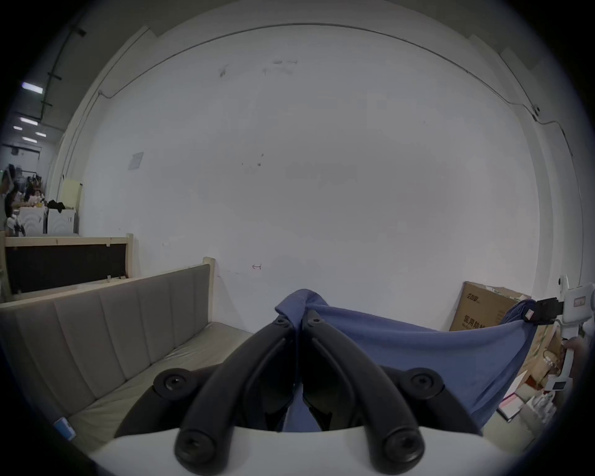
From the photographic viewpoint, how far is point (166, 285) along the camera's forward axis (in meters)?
0.56

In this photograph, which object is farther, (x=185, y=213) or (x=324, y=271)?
(x=185, y=213)

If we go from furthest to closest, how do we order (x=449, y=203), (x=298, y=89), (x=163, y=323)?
(x=298, y=89), (x=449, y=203), (x=163, y=323)

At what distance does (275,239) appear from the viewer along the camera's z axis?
2.913ft

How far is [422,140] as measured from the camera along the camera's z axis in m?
0.77

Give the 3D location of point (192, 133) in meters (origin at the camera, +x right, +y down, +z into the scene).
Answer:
(-0.734, -0.734, 0.947)

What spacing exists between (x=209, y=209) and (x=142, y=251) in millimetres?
739

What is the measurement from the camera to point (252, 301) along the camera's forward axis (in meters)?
0.91

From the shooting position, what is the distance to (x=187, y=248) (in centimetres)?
95.4

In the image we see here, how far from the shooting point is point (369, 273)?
83.4cm

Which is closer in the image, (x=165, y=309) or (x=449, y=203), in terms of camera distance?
(x=165, y=309)

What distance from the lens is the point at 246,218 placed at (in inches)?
35.61

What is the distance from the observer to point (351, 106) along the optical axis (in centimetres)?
82.3

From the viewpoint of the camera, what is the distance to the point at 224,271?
0.92 m

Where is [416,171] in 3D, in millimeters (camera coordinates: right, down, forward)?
(657, -373, 789)

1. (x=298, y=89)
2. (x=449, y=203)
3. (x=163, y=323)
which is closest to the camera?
(x=163, y=323)

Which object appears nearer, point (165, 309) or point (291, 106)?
point (165, 309)

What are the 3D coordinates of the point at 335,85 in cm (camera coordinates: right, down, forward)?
(24.3, -98.2, 83.0)

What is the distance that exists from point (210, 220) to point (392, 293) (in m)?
1.08

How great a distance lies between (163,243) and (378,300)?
137.8cm

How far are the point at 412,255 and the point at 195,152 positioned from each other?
144.2 cm

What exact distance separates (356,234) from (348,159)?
15.48 inches

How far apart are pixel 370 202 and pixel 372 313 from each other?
0.58 meters
